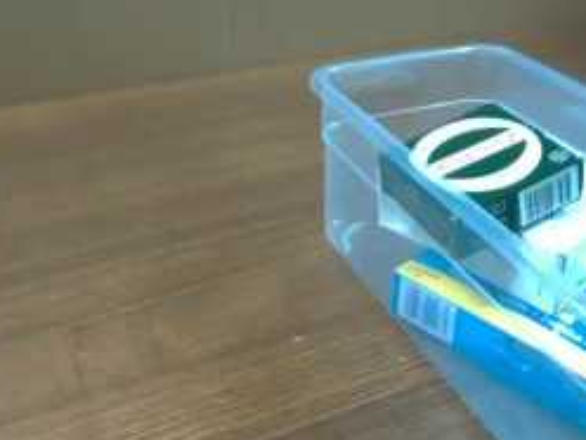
Out of point (509, 356) and point (64, 199), which one is the farther away?
point (64, 199)
Out of point (86, 263) and point (563, 431), which one is the farther away?
point (86, 263)
Out of point (124, 266) and point (511, 183), which one is the farther away?
point (124, 266)
What's the distance from my viewpoint to point (270, 242)? Measure in cm. Round it. Leave out the unit.
45
